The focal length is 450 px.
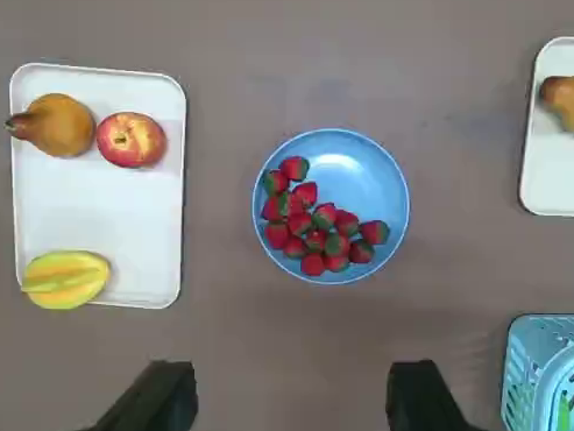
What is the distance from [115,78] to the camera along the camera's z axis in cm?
58.9

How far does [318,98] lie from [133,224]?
29.4cm

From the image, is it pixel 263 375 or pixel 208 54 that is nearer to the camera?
pixel 208 54

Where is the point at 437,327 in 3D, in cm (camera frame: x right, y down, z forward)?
(20.8, 15.6, 60.3)

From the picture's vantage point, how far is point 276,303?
61.8 cm

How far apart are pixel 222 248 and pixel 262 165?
12.3 cm

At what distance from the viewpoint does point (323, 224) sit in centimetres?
56.2

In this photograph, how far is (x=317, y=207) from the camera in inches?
22.35

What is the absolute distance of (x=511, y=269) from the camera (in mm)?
582

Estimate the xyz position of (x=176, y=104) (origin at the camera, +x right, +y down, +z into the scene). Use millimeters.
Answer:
(-139, -140, 587)

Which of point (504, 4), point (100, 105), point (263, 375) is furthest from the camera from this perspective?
point (263, 375)

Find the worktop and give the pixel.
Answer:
[332,14]

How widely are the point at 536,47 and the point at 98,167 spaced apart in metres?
0.58

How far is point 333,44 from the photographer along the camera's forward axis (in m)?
0.56

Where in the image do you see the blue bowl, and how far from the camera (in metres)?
(381, 183), 0.575 metres

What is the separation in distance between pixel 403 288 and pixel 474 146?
20.9 cm

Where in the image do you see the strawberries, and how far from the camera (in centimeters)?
(317, 228), 57.0 centimeters

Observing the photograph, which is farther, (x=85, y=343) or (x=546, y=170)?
(x=85, y=343)

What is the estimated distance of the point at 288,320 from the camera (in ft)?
2.04

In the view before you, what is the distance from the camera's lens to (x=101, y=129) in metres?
0.55
